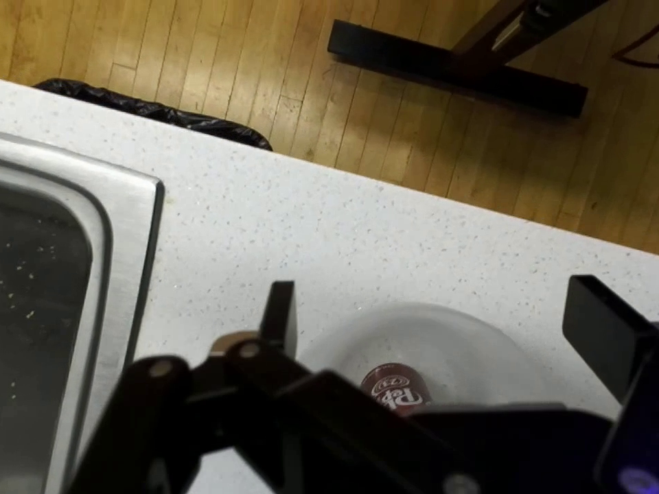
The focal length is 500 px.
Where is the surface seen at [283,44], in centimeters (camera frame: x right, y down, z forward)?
(-11.4, -50.8, 126.4)

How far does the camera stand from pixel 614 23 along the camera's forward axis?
4.134 feet

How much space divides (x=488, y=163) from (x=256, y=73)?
2.087ft

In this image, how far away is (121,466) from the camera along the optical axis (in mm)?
83

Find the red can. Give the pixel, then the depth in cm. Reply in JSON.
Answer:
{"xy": [396, 386], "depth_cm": 37.7}

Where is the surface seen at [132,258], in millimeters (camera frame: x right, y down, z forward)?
(-155, 9, 400)

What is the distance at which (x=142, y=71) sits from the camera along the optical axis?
127.2 cm

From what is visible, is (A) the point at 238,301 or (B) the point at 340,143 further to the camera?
(B) the point at 340,143

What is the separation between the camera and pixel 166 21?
1.260 meters

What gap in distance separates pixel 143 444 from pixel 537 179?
1362 millimetres

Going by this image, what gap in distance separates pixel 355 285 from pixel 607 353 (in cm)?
28.4

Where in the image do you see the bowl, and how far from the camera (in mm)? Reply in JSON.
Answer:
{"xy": [477, 350], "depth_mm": 414}

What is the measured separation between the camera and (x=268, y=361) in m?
0.111

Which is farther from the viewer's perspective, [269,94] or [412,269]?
[269,94]

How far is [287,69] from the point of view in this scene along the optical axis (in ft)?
4.169

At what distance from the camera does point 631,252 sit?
41.3cm

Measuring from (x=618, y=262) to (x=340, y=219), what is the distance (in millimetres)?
233

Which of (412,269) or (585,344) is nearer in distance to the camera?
(585,344)

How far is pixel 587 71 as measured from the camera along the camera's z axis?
127.4cm
